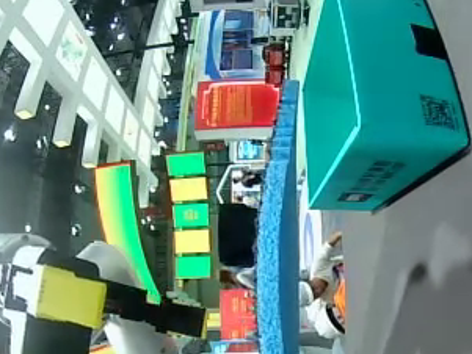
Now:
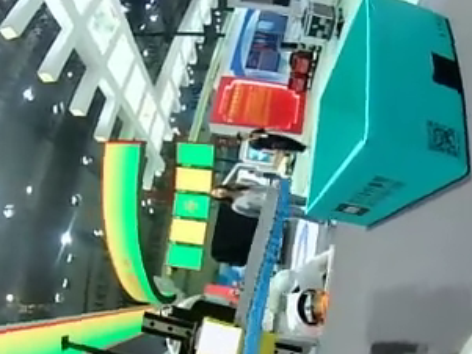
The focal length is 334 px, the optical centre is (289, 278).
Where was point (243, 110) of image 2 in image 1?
[225, 112]
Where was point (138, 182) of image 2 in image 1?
[134, 201]
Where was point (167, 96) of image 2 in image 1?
[147, 111]
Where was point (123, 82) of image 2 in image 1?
[101, 105]
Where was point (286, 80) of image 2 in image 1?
[262, 75]
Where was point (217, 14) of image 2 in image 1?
[182, 22]
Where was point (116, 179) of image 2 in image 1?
[112, 202]
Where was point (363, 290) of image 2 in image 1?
[379, 276]
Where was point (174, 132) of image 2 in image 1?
[161, 145]
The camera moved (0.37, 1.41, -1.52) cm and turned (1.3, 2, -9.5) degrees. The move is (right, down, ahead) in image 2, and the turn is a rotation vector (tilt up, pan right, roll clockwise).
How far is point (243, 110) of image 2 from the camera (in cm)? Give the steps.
Match in image 1: (225, 112)
Lens distortion: too large to triangulate
Estimated depth ≈ 655.7 cm
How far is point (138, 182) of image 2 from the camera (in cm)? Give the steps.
Match in image 1: (134, 201)
Lens distortion: too large to triangulate
Estimated depth ≈ 679.8 cm
